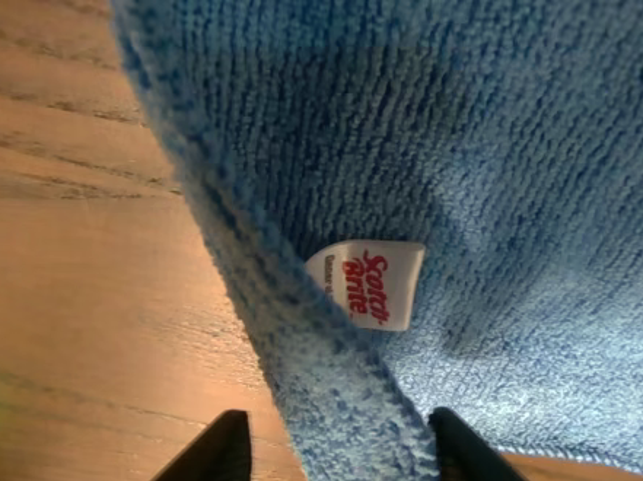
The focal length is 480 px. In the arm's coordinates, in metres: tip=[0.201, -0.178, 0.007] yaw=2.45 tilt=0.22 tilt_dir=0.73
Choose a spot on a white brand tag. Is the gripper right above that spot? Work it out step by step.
White brand tag: pixel (365, 270)
Where the gripper would land: (324, 430)
Error right in the picture ≈ 0.007 m
Error up in the picture ≈ 0.031 m
Picture right, in the arm's axes = (cos(yaw), sin(yaw)) = (cos(2.45), sin(2.45)) = (-0.770, 0.638)
Picture up, in the arm's axes = (-sin(yaw), cos(yaw)) = (-0.638, -0.770)
Move = error right × picture right + error up × picture up = 0.007 × (-0.770, 0.638) + 0.031 × (-0.638, -0.770) = (-0.025, -0.019) m
Goal = tip + move = (0.201, -0.178) + (-0.025, -0.019) = (0.176, -0.197) m
Distance to move = √((-0.025)² + (-0.019)²) = 0.031 m
Lined up (within 0.02 m)? 0.031 ≥ 0.02, so no
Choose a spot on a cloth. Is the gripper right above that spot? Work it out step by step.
Cloth: pixel (550, 137)
Where the gripper would land: (324, 430)
Error right in the picture ≈ 0.034 m
Error up in the picture ≈ 0.056 m
Picture right, in the arm's axes = (cos(yaw), sin(yaw)) = (cos(2.45), sin(2.45)) = (-0.770, 0.638)
Picture up, in the arm's axes = (-sin(yaw), cos(yaw)) = (-0.638, -0.770)
Move = error right × picture right + error up × picture up = 0.034 × (-0.770, 0.638) + 0.056 × (-0.638, -0.770) = (-0.062, -0.021) m
Goal = tip + move = (0.201, -0.178) + (-0.062, -0.021) = (0.139, -0.199) m
Distance to move = √((-0.062)² + (-0.021)²) = 0.065 m
Lined up (within 0.02 m)? 0.065 ≥ 0.02, so no
